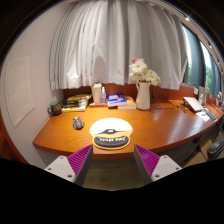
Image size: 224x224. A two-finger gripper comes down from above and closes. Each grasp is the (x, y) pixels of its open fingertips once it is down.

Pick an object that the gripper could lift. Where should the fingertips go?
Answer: [[72, 126], [84, 122]]

